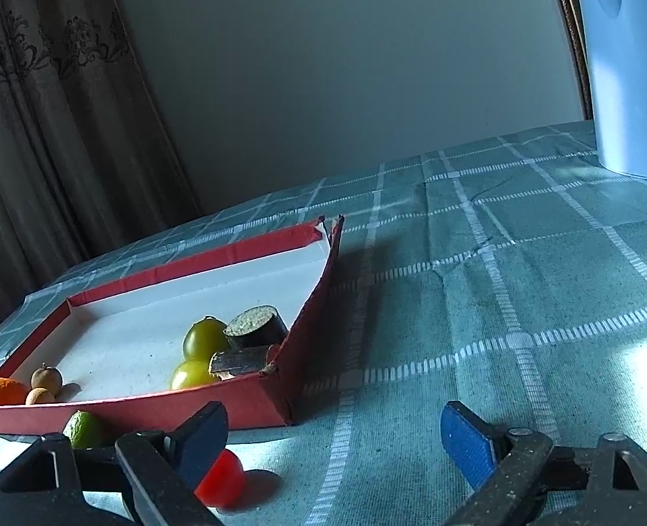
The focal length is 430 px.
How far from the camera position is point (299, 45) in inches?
42.45

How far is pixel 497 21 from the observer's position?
0.856 m

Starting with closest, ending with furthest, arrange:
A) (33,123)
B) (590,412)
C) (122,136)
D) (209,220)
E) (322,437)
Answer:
(590,412) → (322,437) → (209,220) → (33,123) → (122,136)

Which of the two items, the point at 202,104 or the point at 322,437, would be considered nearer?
the point at 322,437

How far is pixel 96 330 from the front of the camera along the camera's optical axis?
0.396 m

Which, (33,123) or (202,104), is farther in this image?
(202,104)

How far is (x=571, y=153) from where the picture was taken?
43.5 centimetres

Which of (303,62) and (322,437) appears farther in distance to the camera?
(303,62)

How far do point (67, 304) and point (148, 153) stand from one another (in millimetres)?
1018

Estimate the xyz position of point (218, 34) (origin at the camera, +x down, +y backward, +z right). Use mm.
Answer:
(-680, -1138, -309)

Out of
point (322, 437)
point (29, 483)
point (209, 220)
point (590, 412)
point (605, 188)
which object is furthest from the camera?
point (209, 220)

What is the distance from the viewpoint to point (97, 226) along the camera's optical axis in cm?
107.5

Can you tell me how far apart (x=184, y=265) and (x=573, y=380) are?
1.100 feet

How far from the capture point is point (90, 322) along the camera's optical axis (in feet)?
1.403

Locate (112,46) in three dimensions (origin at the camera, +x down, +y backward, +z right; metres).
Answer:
(-0.734, -1.202, -0.698)

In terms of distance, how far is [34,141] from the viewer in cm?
92.7

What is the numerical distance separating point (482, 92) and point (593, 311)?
919 mm

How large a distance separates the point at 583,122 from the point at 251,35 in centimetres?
91.8

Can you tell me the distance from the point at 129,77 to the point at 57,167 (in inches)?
17.33

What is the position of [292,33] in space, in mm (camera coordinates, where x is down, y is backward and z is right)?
(-627, -1069, -87)

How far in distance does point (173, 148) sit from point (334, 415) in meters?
1.361

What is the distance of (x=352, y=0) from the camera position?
969mm

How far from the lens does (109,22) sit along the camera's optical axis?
1.175 meters
